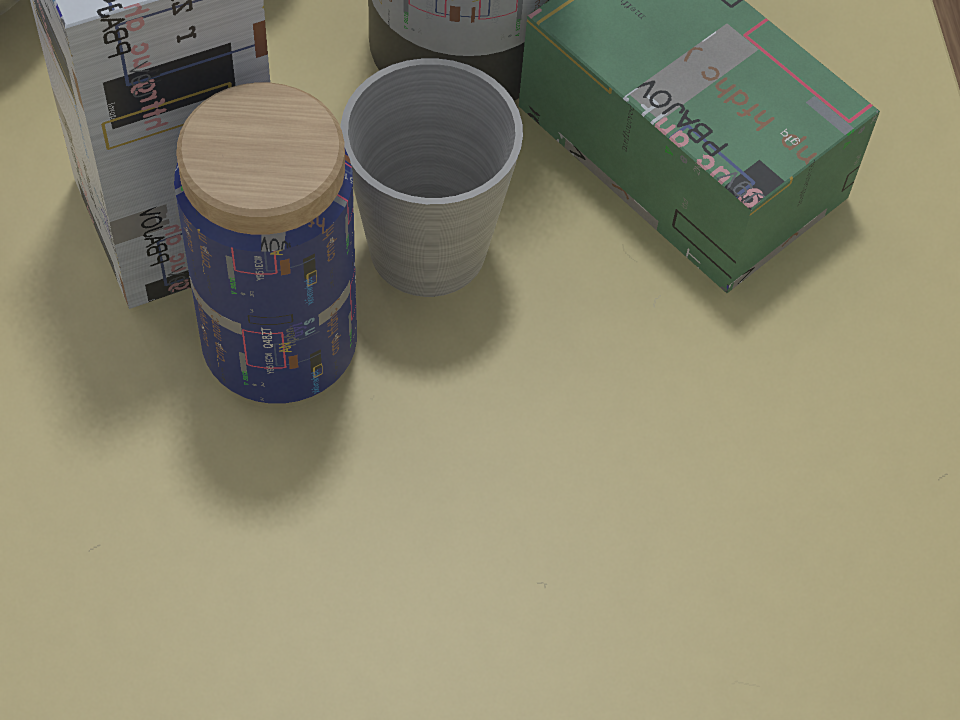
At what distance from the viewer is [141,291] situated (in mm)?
784

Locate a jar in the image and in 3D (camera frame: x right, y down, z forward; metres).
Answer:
[269, 240], at (-0.076, -0.043, 0.667)

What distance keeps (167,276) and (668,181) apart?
0.708 feet

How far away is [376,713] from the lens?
706 mm

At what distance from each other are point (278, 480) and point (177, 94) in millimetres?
164

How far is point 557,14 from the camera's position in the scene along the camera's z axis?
2.628 ft

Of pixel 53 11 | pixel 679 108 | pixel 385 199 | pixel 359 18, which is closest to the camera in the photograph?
pixel 53 11

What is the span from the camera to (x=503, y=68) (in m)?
0.83

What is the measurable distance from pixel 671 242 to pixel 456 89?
123mm

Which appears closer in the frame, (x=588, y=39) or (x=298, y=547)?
(x=298, y=547)

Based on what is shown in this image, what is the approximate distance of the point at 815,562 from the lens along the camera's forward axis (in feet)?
2.45

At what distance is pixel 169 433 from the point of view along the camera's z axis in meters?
0.76

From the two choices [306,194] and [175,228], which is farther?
[175,228]

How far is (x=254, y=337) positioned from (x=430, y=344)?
0.10 meters

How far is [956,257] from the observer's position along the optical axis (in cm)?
82.4

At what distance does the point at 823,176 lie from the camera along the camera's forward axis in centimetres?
79.0

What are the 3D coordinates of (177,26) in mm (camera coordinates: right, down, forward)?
(-107, -118, 658)

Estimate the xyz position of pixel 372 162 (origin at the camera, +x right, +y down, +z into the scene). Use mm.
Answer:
(-45, -83, 783)
